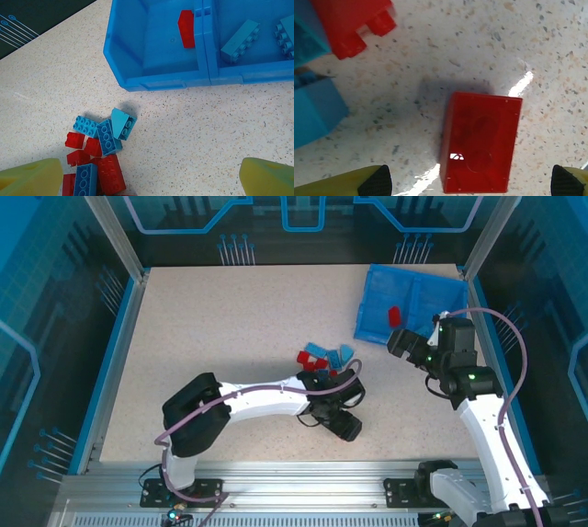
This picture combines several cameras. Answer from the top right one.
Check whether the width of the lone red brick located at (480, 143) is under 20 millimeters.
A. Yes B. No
B
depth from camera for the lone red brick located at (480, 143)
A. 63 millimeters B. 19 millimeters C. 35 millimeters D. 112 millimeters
D
